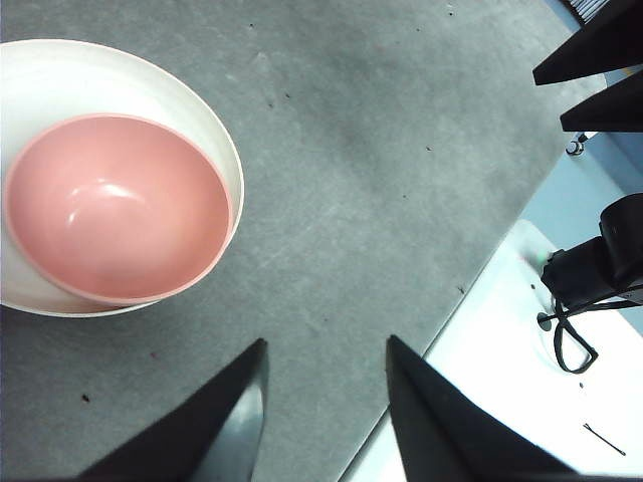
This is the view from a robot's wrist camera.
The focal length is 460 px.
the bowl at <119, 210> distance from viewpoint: 28.5 cm
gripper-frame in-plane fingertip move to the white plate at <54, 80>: left by 17.2 cm; up by 6.5 cm
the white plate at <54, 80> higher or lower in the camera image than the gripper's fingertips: higher
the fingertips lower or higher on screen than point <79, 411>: higher
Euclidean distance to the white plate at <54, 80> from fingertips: 27.0 cm
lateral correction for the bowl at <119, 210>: left by 13.2 cm
